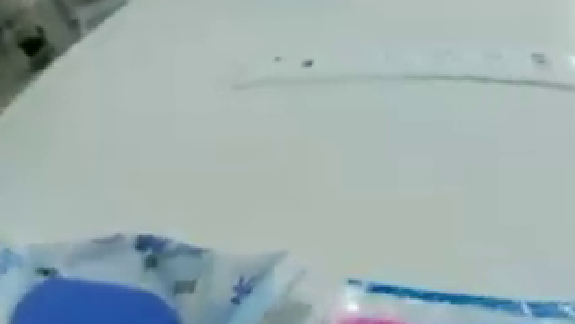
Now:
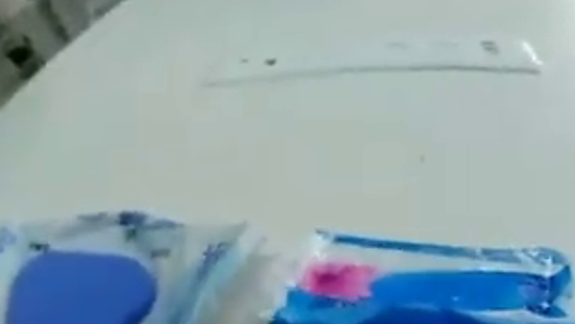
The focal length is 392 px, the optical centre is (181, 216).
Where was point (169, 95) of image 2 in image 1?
[186, 101]
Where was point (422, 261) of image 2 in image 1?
[468, 318]
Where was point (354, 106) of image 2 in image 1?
[391, 125]
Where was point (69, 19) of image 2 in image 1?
[81, 12]
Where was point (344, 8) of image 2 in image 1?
[374, 12]
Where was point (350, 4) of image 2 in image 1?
[380, 8]
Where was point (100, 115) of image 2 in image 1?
[112, 120]
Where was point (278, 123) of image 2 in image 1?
[308, 140]
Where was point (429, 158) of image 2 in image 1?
[475, 192]
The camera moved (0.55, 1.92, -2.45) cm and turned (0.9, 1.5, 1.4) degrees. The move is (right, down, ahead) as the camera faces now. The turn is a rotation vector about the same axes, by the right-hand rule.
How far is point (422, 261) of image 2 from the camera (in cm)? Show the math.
Match in image 1: (468, 318)
Lens distortion: too large to triangulate
Estimated depth ≈ 15.0 cm
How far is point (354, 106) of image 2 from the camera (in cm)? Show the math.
Match in image 1: (391, 125)
Lens distortion: too large to triangulate
Estimated depth ≈ 24.1 cm
